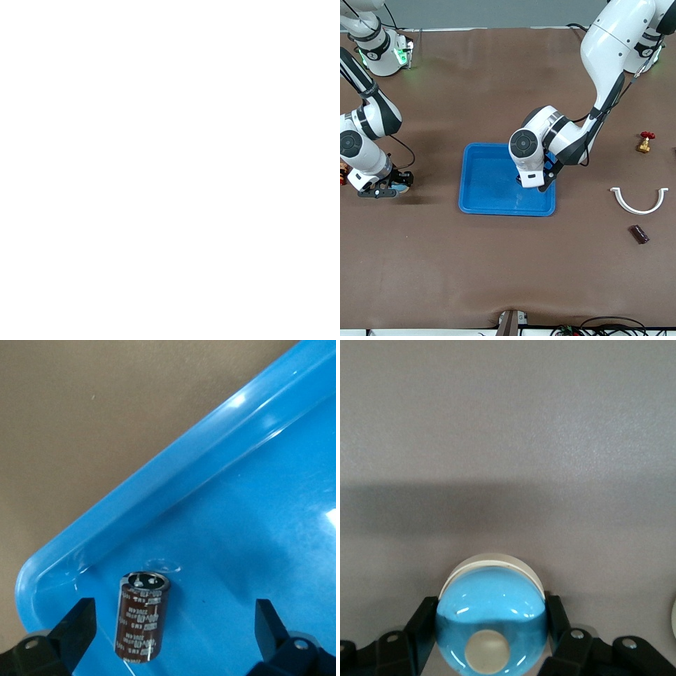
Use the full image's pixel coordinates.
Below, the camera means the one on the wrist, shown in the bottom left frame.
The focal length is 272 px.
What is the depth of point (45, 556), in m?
0.158
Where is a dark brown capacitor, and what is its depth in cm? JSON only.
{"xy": [143, 617], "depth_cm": 15.2}
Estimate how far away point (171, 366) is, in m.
0.158
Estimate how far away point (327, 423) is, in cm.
14.2
